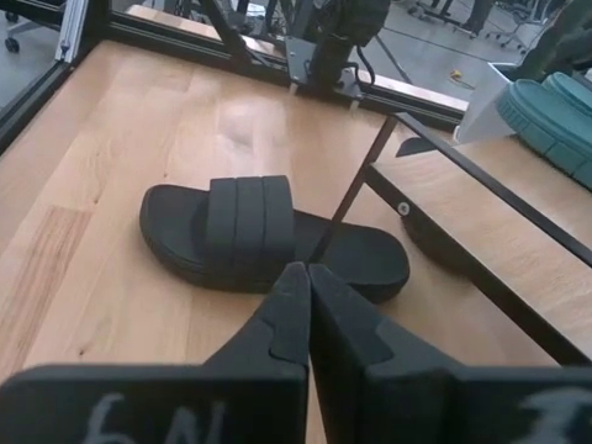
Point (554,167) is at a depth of 34.7 centimetres.
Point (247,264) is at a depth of 30.2 centimetres.
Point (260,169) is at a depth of 45.5 centimetres.
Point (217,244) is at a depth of 29.7 centimetres.
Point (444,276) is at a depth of 41.6 centimetres.
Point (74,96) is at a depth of 44.8 centimetres.
